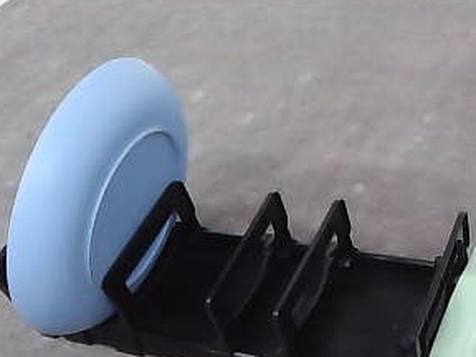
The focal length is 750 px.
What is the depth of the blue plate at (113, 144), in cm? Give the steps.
Physical span ~ 18.2 cm
Edges: (25, 319), (156, 73)
Apparent span = sqrt((156 - 25)**2 + (319 - 73)**2) = 279 px
Distance from the camera = focal length * physical span / apparent span = 750 * 18.2 / 279 = 48.9 cm
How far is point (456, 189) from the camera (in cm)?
58.8
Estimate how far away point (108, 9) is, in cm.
93.4
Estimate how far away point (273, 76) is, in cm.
75.1
